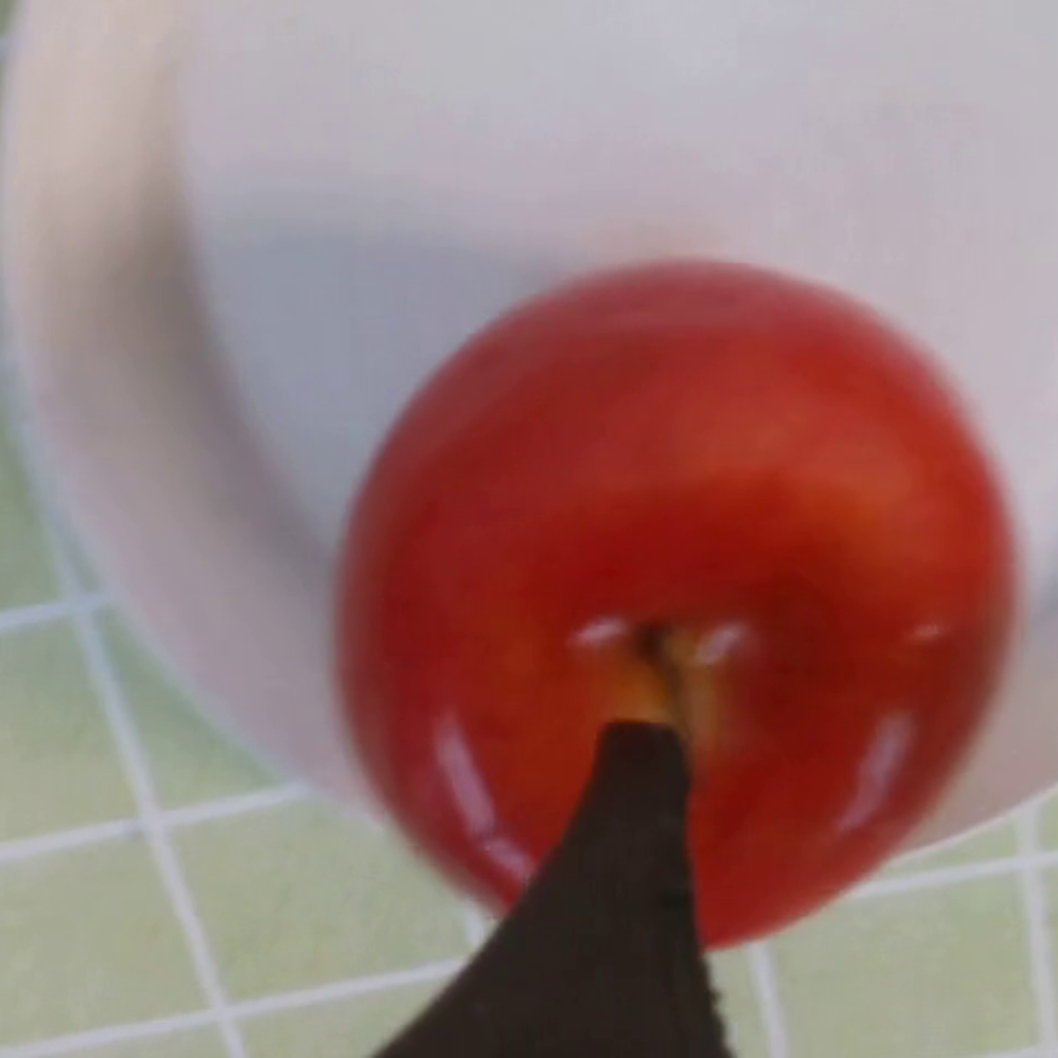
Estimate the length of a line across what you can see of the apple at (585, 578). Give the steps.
True span ≈ 8.2 cm
Edges: (347, 533), (1004, 658)
Span in the image = √((1004 - 347)² + (658 - 533)²) = 669 px
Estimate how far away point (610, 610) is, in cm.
15.0
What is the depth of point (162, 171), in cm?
19.0
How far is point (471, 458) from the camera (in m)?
0.155
